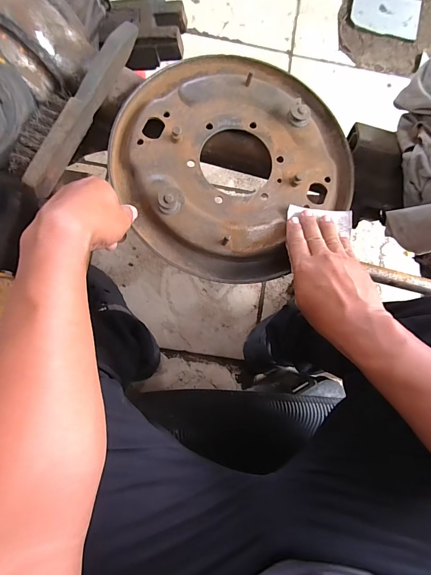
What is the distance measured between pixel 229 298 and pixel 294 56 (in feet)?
2.17

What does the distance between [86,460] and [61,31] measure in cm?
46.4

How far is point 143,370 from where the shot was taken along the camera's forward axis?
0.58 m

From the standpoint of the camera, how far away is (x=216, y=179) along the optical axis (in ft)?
2.54

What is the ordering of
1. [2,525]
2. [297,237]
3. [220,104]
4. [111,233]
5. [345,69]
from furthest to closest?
[345,69] > [220,104] > [297,237] > [111,233] > [2,525]

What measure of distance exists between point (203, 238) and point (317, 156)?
7.53 inches

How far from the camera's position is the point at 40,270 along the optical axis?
23.0 centimetres

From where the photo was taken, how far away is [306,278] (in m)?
0.33

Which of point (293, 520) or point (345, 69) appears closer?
point (293, 520)

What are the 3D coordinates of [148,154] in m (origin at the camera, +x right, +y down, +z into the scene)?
(-0.082, -0.162, 0.388)

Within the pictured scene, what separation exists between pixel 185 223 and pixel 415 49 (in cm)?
94.3

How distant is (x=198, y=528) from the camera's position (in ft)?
0.95

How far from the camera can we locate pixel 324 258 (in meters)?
0.33

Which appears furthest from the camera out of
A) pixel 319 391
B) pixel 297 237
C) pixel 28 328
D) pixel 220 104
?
pixel 319 391

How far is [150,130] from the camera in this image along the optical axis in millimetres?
394

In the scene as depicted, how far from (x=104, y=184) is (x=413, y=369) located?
12.85 inches

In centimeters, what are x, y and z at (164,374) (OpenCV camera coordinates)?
(-11.2, 19.0, 70.0)

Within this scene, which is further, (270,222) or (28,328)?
(270,222)

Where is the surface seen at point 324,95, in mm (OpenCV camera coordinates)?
(276, -489, 813)

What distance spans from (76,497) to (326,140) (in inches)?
18.55

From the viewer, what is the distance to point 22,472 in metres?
0.18

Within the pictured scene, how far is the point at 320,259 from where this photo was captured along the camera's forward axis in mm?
328

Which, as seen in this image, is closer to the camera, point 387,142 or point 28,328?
point 28,328
